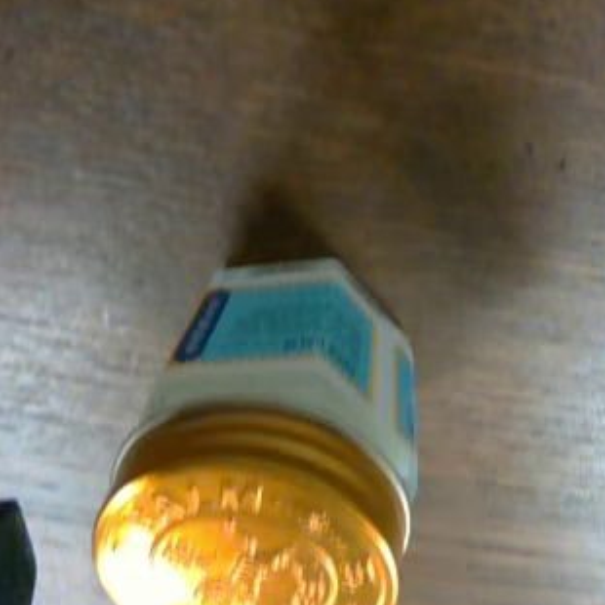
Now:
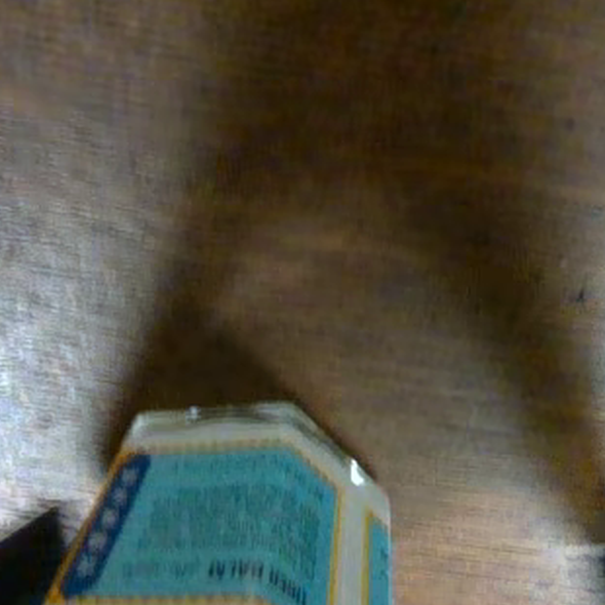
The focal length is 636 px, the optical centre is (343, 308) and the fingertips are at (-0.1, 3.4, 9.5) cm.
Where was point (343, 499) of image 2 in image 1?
[377, 329]
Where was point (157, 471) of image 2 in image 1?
[235, 299]
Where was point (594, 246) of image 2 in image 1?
[573, 125]
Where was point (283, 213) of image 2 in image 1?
[336, 100]
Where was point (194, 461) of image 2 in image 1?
[264, 293]
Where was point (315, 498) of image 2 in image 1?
[357, 318]
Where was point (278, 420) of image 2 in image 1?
[327, 268]
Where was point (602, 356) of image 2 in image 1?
[580, 218]
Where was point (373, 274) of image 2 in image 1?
[403, 149]
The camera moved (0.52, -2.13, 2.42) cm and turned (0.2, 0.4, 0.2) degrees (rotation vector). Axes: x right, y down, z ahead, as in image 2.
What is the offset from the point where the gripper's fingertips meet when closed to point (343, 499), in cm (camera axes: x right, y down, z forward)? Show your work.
Match in image 1: (377, 329)
Lens distortion: small
Without the rotation = (377, 329) rotated by (-0.2, -0.4, -0.2) degrees = (373, 331)
Shift in y = 331 − 499 = -168 px
Pixels from centre = 331 − 308 = 23 px
Depth = (focal length × move down − pixels from centre × move ahead) ÷ shift = (636 × (-2.13) − 23 × 2.42) ÷ (-168) = (-1354.68 − 55.66) ÷ (-168) = -1410.34 ÷ (-168) = 8.4 cm
Right of the camera = (x − centre x) × depth ÷ focal length = (343 − 343) × 8.4 ÷ 636 = 0.0 cm
Down from the camera = (y − centre y) × depth ÷ focal length = (499 − 308) × 8.4 ÷ 636 = 2.5 cm
Offset = (right, down, depth) − fingertips = (0.0, 2.5, 8.4) − (-0.1, 3.4, 9.5) = (0.1, -0.9, -1.1) cm
Between the fingers? maybe
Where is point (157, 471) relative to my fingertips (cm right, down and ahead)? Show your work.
Match in image 1: (235, 299)
Lens distortion: small
Without the rotation = (235, 299) rotated by (-0.2, -0.4, -0.2) degrees = (230, 302)
Shift in y = 302 − 471 = -169 px
Pixels from centre = 302 − 308 = -6 px
Depth = (focal length × move down − pixels from centre × move ahead) ÷ shift = (636 × (-2.13) − (-6) × 2.42) ÷ (-169) = (-1354.68 − (-14.52)) ÷ (-169) = -1340.16 ÷ (-169) = 7.9 cm
Right of the camera = (x − centre x) × depth ÷ focal length = (157 − 343) × 7.9 ÷ 636 = -2.3 cm
Down from the camera = (y − centre y) × depth ÷ focal length = (471 − 308) × 7.9 ÷ 636 = 2.0 cm
Offset = (right, down, depth) − fingertips = (-2.3, 2.0, 7.9) − (-0.1, 3.4, 9.5) = (-2.2, -1.4, -1.6) cm
Between the fingers? no
